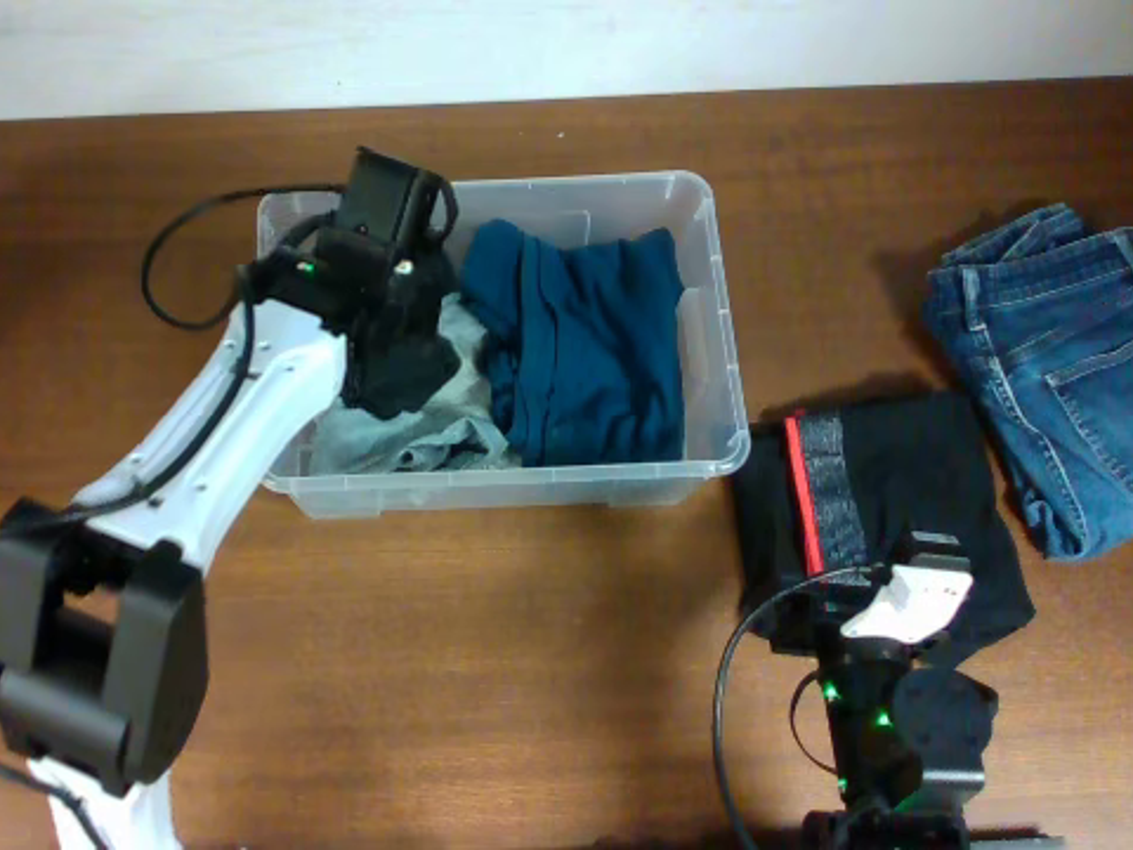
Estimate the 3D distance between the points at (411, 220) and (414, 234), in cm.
1.0
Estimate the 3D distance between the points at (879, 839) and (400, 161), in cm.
49.9
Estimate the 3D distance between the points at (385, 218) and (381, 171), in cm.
2.8
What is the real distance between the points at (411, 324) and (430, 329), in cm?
1.4
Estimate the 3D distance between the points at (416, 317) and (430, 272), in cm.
3.4
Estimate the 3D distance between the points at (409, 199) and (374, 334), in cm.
10.2
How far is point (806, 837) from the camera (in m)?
0.711
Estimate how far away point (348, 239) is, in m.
0.657
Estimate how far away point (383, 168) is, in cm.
64.7
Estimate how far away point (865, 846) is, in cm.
64.1
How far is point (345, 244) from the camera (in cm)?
65.8
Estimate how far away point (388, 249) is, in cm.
65.3
